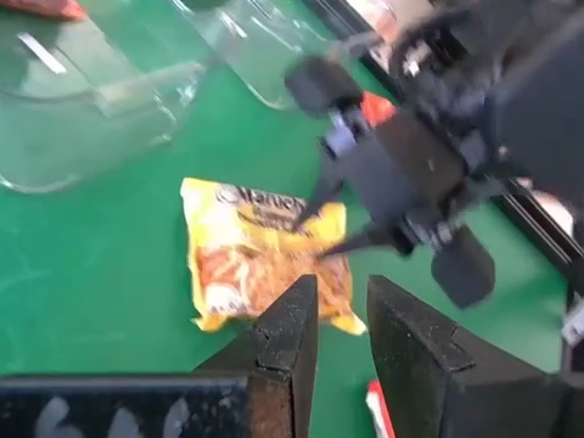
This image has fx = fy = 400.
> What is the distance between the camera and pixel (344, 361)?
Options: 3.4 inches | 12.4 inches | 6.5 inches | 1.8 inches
12.4 inches
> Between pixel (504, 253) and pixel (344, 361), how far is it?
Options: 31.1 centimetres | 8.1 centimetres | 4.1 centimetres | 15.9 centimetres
31.1 centimetres
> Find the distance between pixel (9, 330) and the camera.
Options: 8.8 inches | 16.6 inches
8.8 inches
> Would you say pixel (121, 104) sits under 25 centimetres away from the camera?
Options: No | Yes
No
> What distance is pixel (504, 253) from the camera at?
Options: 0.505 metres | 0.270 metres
0.505 metres
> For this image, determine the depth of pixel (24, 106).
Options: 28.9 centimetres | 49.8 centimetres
28.9 centimetres
